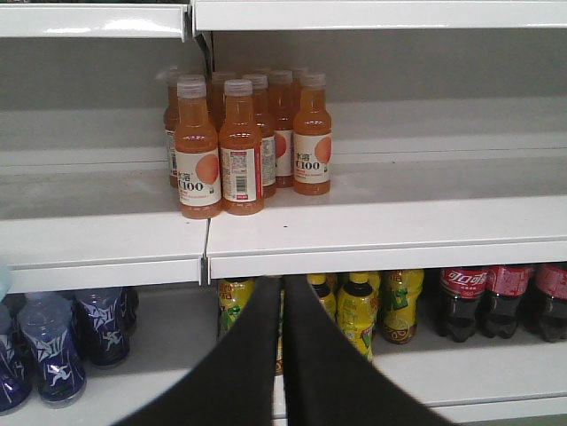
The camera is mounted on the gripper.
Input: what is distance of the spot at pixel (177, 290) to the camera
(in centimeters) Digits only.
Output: 98.7
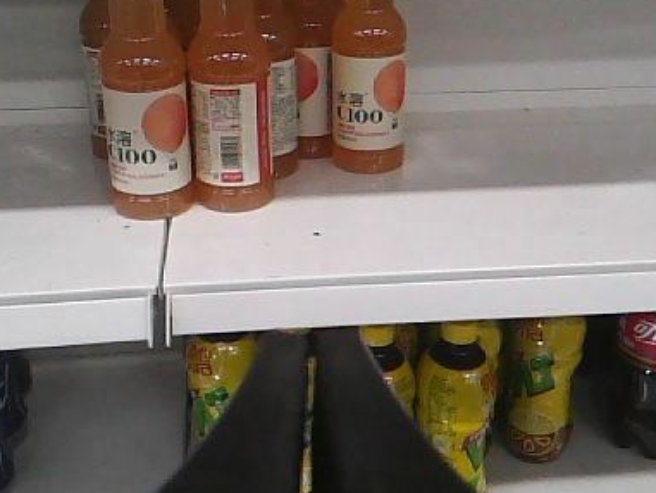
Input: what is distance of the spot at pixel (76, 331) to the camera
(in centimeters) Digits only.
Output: 56.4
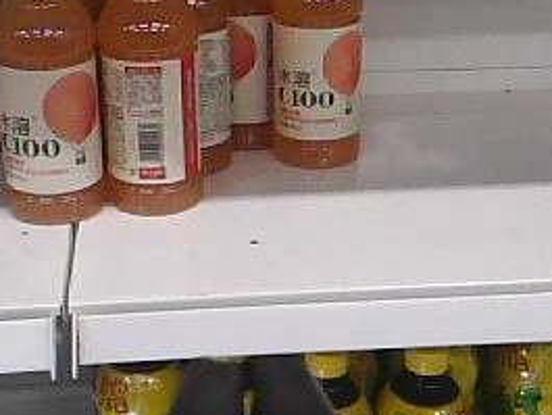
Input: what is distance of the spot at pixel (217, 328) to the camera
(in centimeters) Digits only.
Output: 57.4
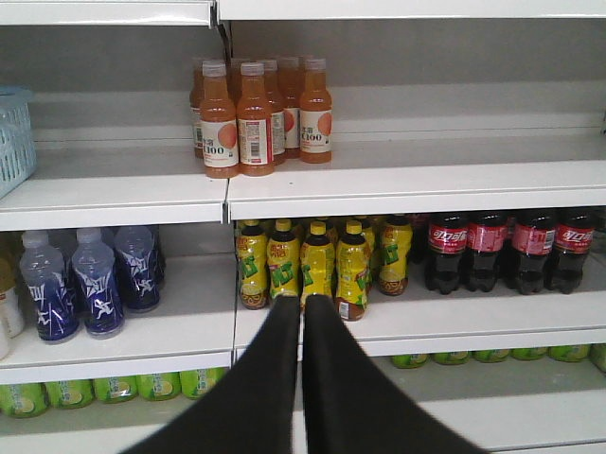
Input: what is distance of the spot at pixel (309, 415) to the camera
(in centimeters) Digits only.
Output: 9.9
